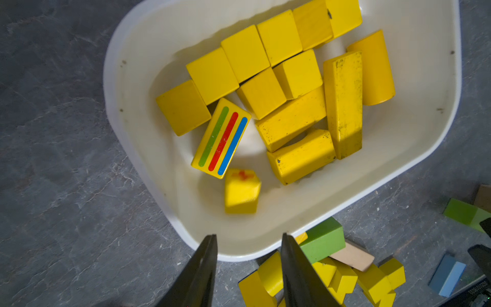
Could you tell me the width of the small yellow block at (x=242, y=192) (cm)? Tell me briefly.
The estimated width of the small yellow block at (x=242, y=192) is 3.1 centimeters.
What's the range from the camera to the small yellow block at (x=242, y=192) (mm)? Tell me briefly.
Along the camera's viewing axis, the small yellow block at (x=242, y=192) is 148 millimeters out.
